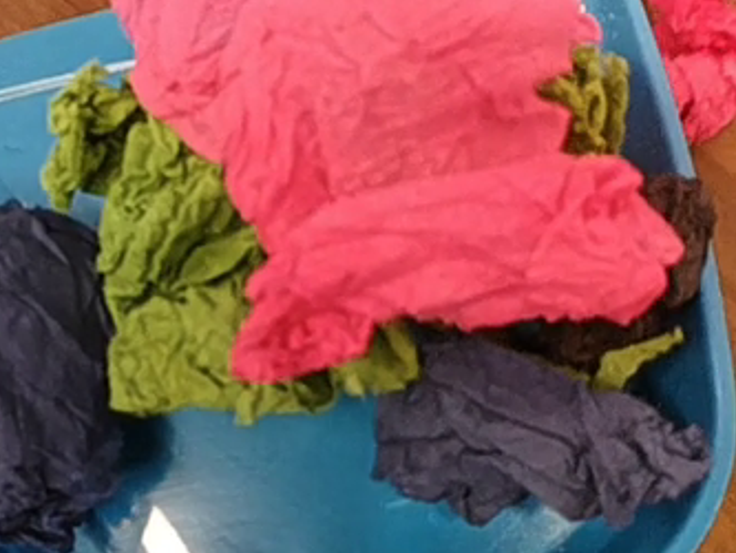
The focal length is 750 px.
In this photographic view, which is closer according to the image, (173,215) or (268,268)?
(268,268)

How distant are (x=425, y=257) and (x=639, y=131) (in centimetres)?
4.8

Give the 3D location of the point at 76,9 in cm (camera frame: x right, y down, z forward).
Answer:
(-6.8, -6.7, 16.6)

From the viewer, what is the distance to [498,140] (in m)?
0.069

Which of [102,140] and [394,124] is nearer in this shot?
[394,124]

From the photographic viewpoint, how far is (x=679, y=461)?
2.89 inches

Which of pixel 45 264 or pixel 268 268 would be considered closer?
pixel 268 268

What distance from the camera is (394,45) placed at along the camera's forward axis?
0.070 m

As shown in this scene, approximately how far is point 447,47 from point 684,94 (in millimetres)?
89

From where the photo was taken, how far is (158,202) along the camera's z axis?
9.0cm

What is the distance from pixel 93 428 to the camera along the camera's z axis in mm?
91

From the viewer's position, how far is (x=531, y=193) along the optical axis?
0.219 ft

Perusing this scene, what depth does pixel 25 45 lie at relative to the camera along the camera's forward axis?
128 millimetres

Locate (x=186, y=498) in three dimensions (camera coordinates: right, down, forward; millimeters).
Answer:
(-26, 32, 101)

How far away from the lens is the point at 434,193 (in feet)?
0.219

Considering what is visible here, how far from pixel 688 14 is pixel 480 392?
0.105m
